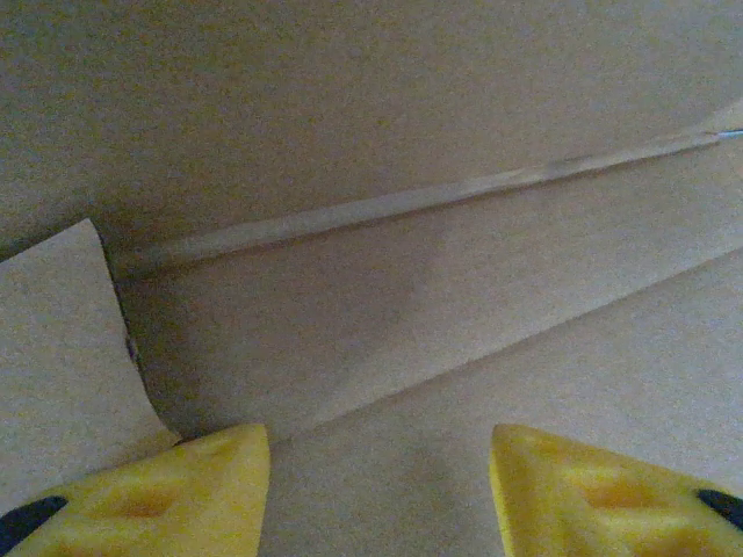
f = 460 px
Looking at the wrist camera feed, what's the up/down separation between the small white strip and the gripper's pointing line?
[A] 3.2 centimetres down
[B] 3.2 centimetres up
=> [B]
How far does the hand need to go straight ahead to be even with the small white strip?
[A] 4.7 centimetres
[B] 2.2 centimetres
=> [B]
Need the left-right offset of the small white strip wrt the fingertips.
[A] 5.3 centimetres left
[B] 5.3 centimetres right
=> [A]
